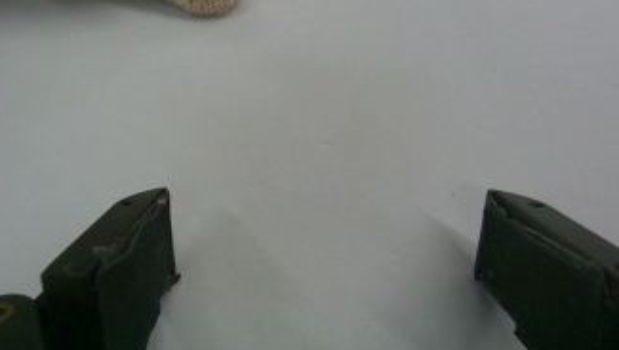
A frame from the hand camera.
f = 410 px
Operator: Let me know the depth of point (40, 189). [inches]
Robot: 4.5 inches
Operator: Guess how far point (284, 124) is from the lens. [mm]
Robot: 131 millimetres
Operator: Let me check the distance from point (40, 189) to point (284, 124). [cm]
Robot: 7.4 centimetres
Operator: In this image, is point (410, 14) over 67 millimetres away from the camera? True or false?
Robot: true
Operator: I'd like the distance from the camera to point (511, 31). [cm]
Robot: 15.8 centimetres
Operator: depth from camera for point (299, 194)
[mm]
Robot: 119 millimetres
